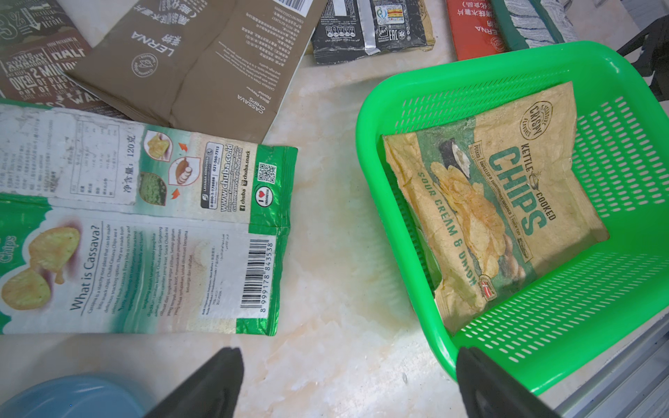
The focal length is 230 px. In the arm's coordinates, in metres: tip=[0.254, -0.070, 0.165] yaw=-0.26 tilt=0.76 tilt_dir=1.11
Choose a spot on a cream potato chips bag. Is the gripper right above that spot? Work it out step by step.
Cream potato chips bag: pixel (507, 218)
Going straight down, the gripper lands at: (313, 313)
Offset right in the image ≈ 0.225 m
Offset up in the image ≈ 0.098 m
Image right, in the arm's axes = (cos(yaw), sin(yaw)) = (cos(-0.26), sin(-0.26)) = (0.966, -0.257)
Image up, in the arm's axes = (-sin(yaw), cos(yaw)) = (0.257, 0.966)
Move = offset right × image right + offset up × image up = 0.225 × (0.966, -0.257) + 0.098 × (0.257, 0.966) = (0.243, 0.037) m
New position = tip + move = (0.254, -0.070) + (0.243, 0.037) = (0.497, -0.033) m
Distance to move = √(0.243² + 0.037²) = 0.246 m
Lined up (within 0.02 m)? 0.246 ≥ 0.02, so no
